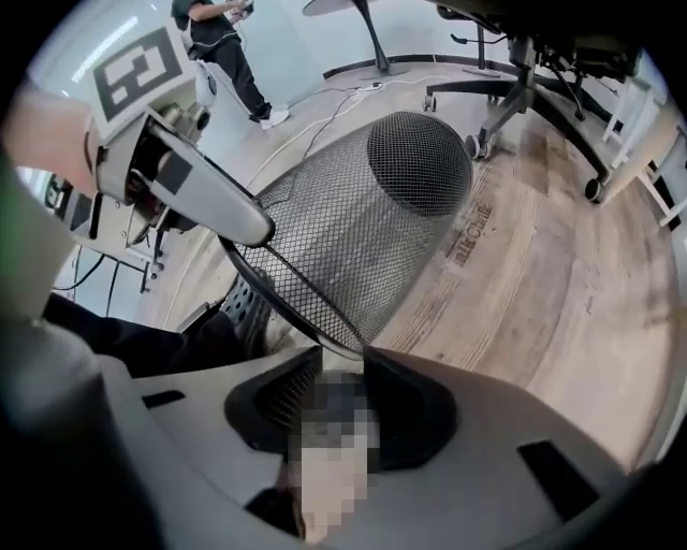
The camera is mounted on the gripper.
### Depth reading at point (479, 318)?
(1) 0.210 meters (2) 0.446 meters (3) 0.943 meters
(1) 0.210 meters

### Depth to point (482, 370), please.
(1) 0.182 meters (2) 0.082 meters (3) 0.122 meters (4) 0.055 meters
(1) 0.182 meters

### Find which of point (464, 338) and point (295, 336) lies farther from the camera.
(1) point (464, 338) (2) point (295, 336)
(2) point (295, 336)

